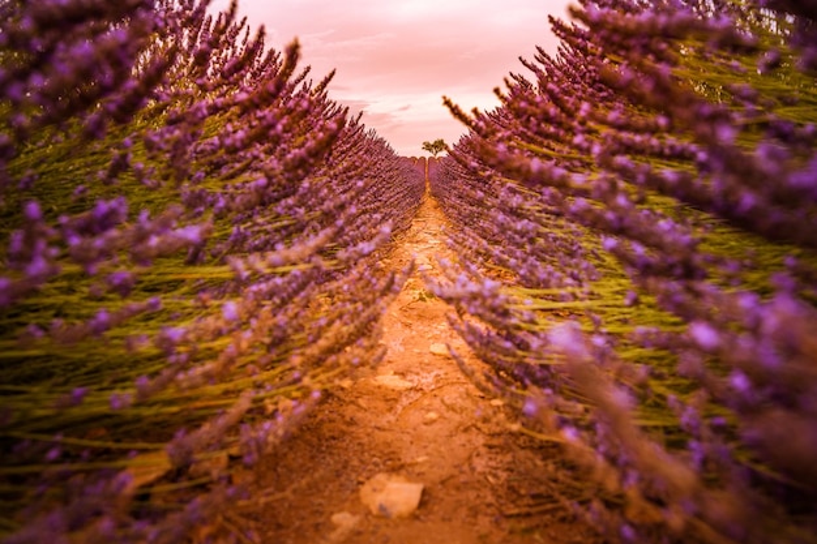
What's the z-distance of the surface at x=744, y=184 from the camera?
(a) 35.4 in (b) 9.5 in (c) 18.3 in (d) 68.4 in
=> (c) 18.3 in
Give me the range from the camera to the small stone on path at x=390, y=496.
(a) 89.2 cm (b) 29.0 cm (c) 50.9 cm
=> (a) 89.2 cm
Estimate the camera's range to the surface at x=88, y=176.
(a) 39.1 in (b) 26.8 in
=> (a) 39.1 in
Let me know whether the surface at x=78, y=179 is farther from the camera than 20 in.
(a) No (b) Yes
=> (b) Yes
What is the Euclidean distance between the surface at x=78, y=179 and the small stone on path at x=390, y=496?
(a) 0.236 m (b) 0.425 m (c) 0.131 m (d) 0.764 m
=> (d) 0.764 m
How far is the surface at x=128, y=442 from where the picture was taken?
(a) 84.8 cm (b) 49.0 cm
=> (a) 84.8 cm
